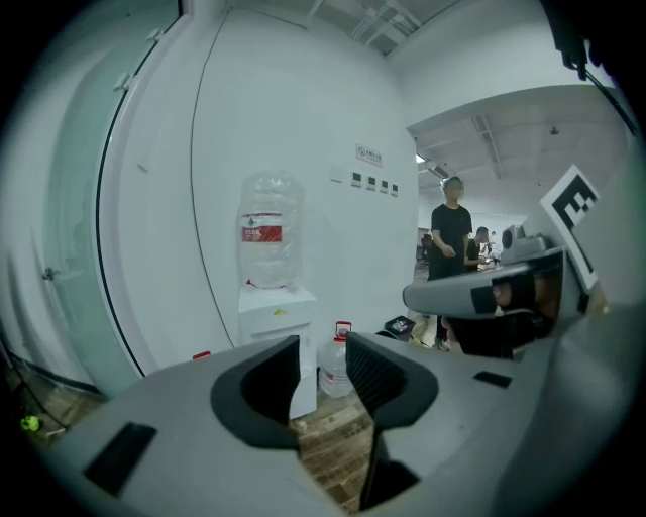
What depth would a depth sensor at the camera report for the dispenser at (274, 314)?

It's about 53.4 centimeters away.

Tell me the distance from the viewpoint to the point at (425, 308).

Approximately 11.2 centimeters.

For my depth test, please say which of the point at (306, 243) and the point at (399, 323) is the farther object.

The point at (399, 323).

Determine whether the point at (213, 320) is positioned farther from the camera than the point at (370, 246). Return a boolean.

False

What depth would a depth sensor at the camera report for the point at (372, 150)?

It's about 98.6 centimeters away.

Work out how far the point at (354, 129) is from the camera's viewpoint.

Close to 88.2 centimeters.

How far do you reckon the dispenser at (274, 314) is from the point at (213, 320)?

Roughly 41.5 centimeters in a straight line.

